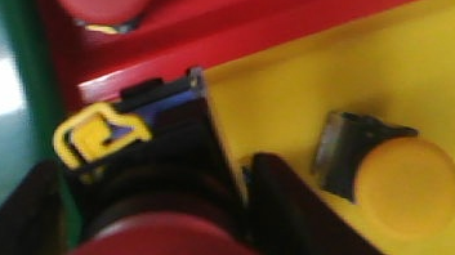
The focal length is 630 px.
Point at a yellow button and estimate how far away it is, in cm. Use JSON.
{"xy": [406, 184], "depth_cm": 23.5}
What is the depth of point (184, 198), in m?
0.094
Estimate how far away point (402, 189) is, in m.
0.235
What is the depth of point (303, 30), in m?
0.278
